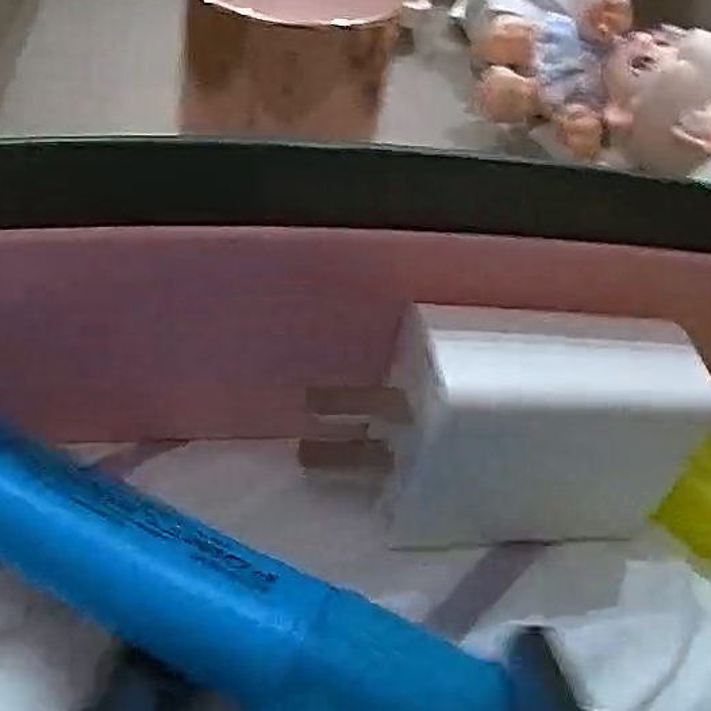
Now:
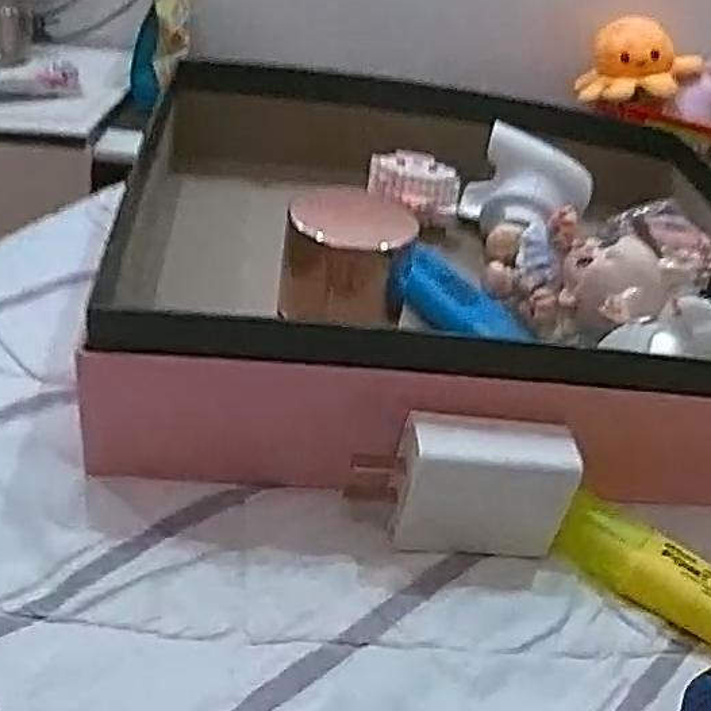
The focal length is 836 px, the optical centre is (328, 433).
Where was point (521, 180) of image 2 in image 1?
out of view
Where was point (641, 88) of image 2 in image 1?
out of view
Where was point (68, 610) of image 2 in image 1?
out of view
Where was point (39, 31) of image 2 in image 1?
out of view
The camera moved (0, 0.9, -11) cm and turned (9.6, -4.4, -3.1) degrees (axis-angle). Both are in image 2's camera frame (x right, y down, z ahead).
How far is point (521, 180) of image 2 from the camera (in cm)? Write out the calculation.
Same point in image 1: out of view, so can't triangulate
Depth by eye ~ 35.3 cm
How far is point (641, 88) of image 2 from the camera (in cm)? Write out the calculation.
Same point in image 1: out of view, so can't triangulate
Depth by eye ~ 117.1 cm
